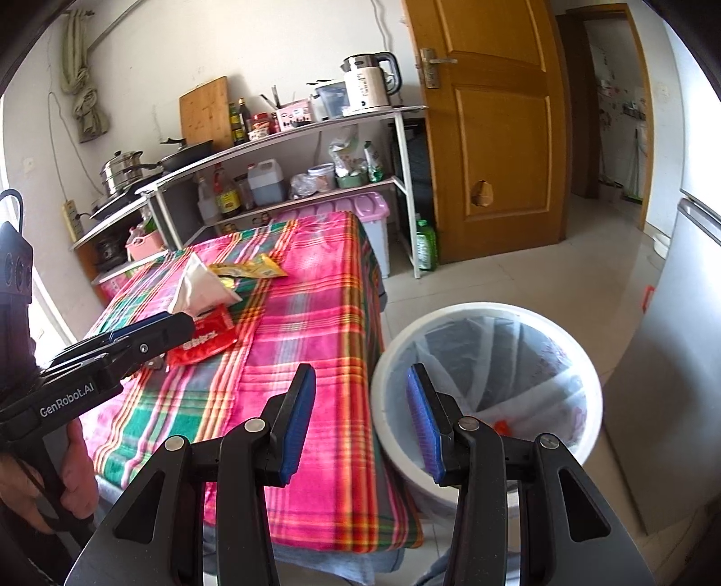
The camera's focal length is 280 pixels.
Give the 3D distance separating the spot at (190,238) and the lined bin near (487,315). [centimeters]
127.4
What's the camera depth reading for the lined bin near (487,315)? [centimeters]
32.2
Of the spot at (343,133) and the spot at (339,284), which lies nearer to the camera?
spot at (339,284)
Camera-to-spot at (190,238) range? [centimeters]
110.8
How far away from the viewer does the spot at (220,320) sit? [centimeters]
31.1
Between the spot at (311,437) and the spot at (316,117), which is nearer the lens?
spot at (311,437)
